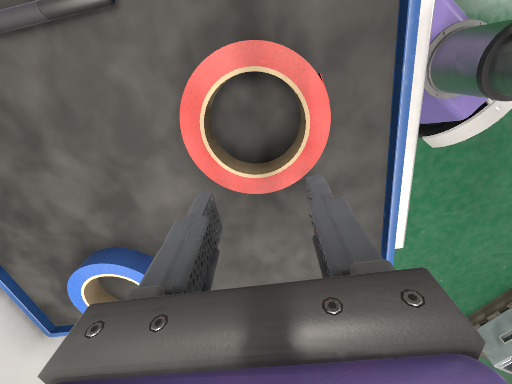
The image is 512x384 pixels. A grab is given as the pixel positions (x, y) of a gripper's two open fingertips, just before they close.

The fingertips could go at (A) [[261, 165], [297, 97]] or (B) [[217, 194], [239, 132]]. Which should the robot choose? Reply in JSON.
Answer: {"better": "B", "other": "too_narrow"}

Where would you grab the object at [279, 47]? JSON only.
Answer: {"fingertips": [[284, 127], [335, 134]]}

